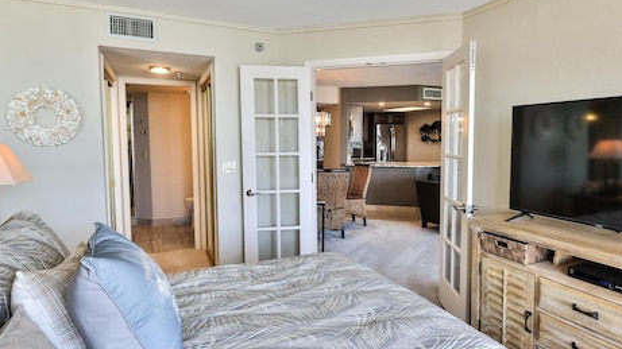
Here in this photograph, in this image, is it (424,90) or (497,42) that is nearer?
(497,42)

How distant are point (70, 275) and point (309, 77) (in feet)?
9.51

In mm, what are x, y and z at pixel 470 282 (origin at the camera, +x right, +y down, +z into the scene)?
(1111, 750, 2830)

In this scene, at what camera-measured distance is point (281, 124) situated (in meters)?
3.97

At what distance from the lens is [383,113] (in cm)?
995

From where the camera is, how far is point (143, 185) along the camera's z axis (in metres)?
7.09

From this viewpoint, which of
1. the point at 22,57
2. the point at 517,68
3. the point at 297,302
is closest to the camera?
the point at 297,302

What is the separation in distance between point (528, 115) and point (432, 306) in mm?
1474

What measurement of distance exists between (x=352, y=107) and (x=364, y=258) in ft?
15.4

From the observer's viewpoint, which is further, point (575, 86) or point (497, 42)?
point (497, 42)

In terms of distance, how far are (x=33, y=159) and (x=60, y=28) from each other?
99 centimetres

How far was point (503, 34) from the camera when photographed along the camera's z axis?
2.89 metres

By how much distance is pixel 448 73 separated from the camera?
3.21 m

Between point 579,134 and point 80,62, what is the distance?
11.4 feet

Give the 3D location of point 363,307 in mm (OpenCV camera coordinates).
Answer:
(205, 507, 1591)

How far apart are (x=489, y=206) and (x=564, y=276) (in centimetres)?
110

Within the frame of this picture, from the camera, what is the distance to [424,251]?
16.5ft

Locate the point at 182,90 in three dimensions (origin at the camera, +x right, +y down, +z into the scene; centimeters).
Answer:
(-190, -126, 659)

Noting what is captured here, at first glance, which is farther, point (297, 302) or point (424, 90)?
point (424, 90)

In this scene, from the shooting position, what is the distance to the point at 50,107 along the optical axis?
3.35 metres

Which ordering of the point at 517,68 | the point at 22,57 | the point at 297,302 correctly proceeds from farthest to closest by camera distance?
the point at 22,57 → the point at 517,68 → the point at 297,302

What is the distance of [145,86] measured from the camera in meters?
6.15

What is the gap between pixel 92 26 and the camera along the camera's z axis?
11.2ft
